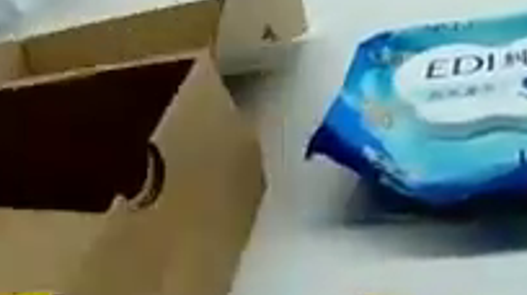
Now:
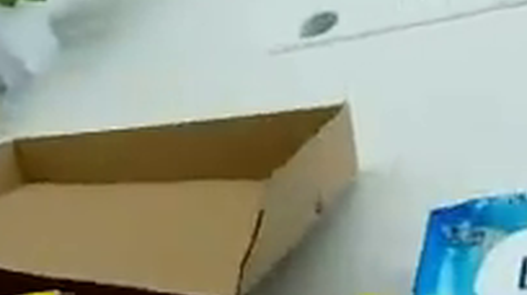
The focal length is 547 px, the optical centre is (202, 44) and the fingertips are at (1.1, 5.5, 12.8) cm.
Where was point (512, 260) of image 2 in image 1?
[421, 63]
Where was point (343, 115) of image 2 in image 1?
out of view
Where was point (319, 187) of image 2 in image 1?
[269, 19]
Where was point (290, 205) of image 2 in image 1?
[245, 19]
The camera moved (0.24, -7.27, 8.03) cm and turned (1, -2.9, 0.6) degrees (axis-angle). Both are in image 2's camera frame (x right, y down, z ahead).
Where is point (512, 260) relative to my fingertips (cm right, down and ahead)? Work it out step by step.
Same point in image 1: (421, 63)
Lens distortion: too large to triangulate
Depth by eye ≈ 18.3 cm
Right of the camera ≈ 12.5 cm
Down from the camera ≈ 8.7 cm
From the fingertips = (right, down, depth) - fingertips = (12.5, 8.7, 18.3) - (1.1, 5.5, 12.8) = (11.4, 3.2, 5.5) cm
Between the fingers? no
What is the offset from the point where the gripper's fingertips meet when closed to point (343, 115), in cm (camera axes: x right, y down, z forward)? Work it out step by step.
Same point in image 1: out of view, so can't triangulate
Depth by eye ≈ 27.9 cm
Right of the camera ≈ 7.4 cm
Down from the camera ≈ 3.7 cm
From the fingertips = (right, down, depth) - fingertips = (7.4, 3.7, 27.9) - (1.1, 5.5, 12.8) = (6.3, -1.8, 15.1) cm
Between the fingers? no
